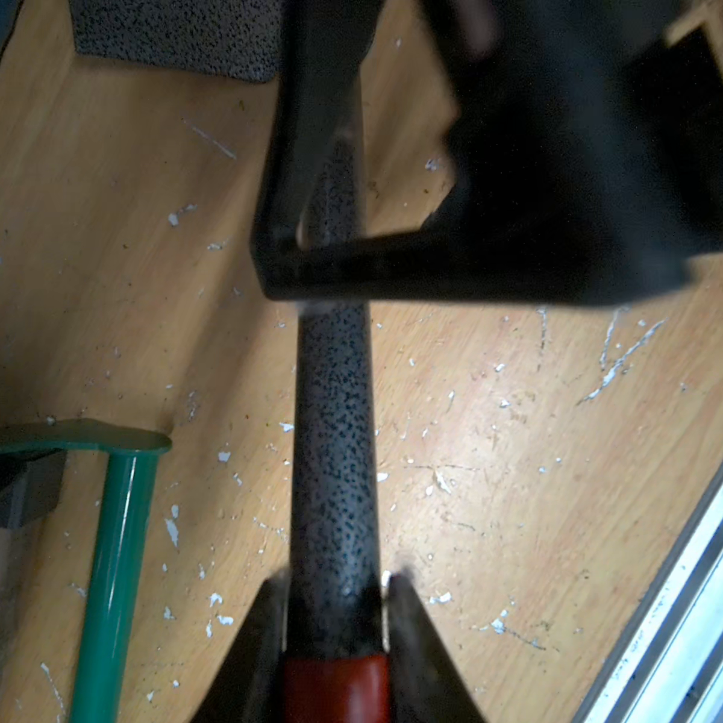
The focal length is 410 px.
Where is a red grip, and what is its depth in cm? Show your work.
Position in the image: (335, 691)
Edges: (283, 690), (388, 688)
Size in pixels = √((388 - 283)² + (690 - 688)²) = 105 px
Actual size ≈ 1.6 cm
Depth = focal length · actual size / size in pixels = 410 · 1.6 / 105 = 6.2 cm
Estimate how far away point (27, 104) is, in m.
0.20
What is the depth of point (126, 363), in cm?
20.7
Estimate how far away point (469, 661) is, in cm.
21.7
